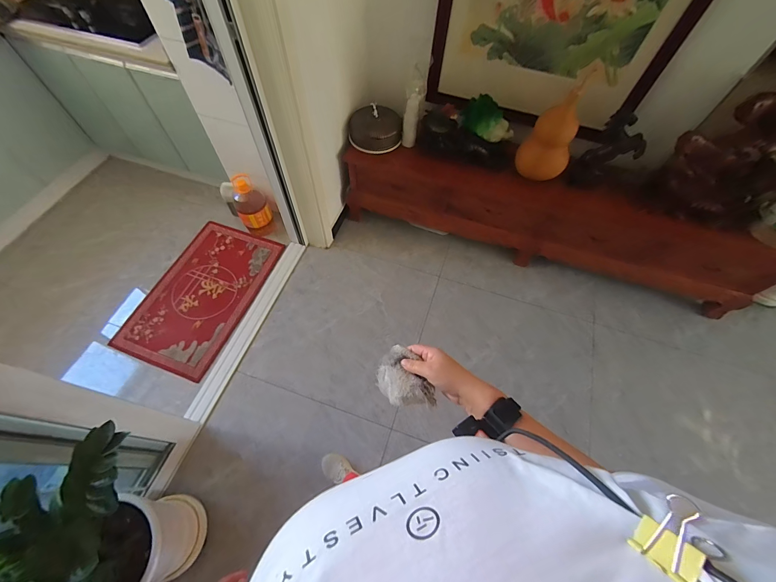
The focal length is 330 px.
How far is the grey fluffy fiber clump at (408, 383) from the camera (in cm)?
55.2
